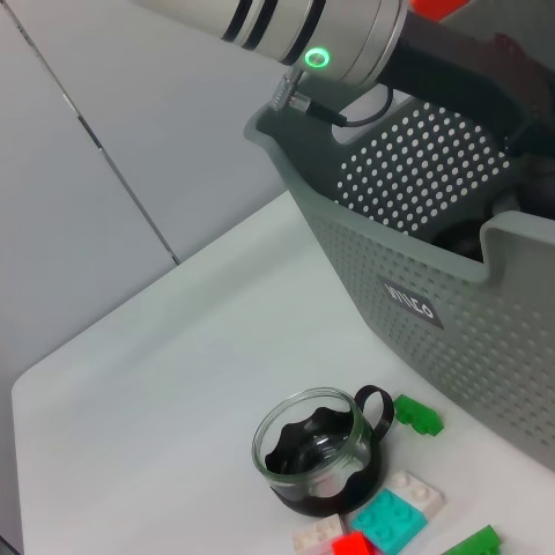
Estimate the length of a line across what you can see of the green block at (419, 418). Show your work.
Physical span ≈ 3.3 cm
Edges: (395, 406), (441, 429)
Span in the image = √((441 − 395)² + (429 − 406)²) = 51 px
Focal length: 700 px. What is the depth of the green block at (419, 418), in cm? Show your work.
Depth = focal length × physical span ÷ span in the image = 700 × 3.3 ÷ 51 = 45.3 cm
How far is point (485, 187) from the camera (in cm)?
58.2
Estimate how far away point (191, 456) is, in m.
0.551
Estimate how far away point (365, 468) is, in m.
0.423
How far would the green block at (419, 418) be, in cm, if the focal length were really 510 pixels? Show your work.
Depth = focal length × physical span ÷ span in the image = 510 × 3.3 ÷ 51 = 33.0 cm
